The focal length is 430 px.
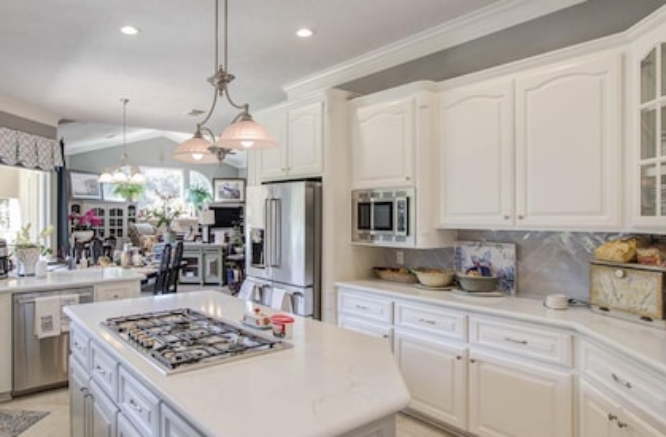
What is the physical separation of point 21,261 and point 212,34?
259 cm

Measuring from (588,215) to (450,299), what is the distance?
890 millimetres

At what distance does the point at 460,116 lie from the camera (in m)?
3.01

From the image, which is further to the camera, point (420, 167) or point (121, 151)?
point (121, 151)

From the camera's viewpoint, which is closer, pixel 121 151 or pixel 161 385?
pixel 161 385

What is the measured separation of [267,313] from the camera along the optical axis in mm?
2058

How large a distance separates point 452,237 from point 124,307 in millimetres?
2315

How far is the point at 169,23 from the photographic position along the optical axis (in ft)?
9.41

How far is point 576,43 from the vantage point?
108 inches

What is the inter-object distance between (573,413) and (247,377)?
182 cm

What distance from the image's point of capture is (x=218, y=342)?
1689mm

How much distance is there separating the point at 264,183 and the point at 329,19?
1596 mm

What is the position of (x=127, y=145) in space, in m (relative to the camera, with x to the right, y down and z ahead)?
(-4.58, -1.62, 9.01)

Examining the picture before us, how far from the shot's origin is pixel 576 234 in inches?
110

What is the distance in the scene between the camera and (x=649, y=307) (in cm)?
220

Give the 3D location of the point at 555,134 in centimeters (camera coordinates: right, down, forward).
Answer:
(123, -47, 259)

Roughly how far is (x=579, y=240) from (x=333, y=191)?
1680mm

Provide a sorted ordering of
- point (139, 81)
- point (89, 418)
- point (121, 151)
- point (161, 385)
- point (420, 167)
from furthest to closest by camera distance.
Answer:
point (121, 151) → point (139, 81) → point (420, 167) → point (89, 418) → point (161, 385)

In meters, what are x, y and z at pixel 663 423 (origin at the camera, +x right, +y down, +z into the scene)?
(1.18, 0.74, 1.71)

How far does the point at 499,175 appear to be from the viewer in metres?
2.83

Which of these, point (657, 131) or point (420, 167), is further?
point (420, 167)

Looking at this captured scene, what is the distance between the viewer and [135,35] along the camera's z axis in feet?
9.97

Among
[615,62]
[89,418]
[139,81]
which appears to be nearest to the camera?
[89,418]
